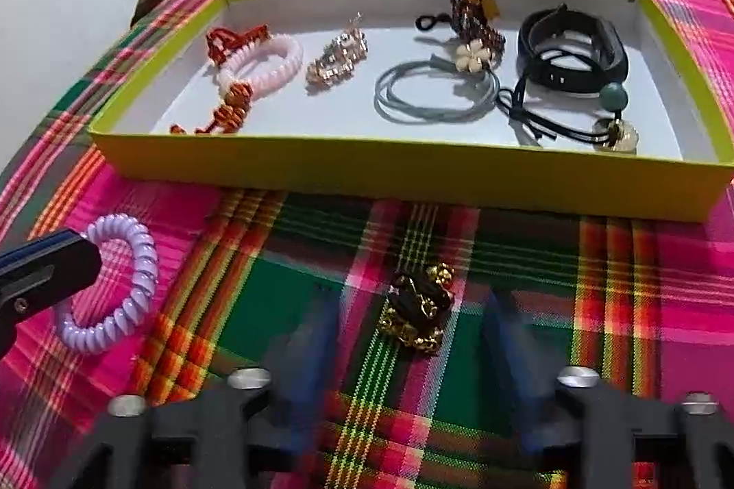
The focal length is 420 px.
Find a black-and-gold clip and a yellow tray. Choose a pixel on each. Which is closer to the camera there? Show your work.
Black-and-gold clip: at (423, 305), depth ≈ 11.9 cm
Yellow tray: at (412, 171), depth ≈ 14.2 cm
Comparison: 11.9 < 14.2
Closer: black-and-gold clip
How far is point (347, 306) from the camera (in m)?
0.134
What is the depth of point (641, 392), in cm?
10.2
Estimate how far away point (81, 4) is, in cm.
100.9
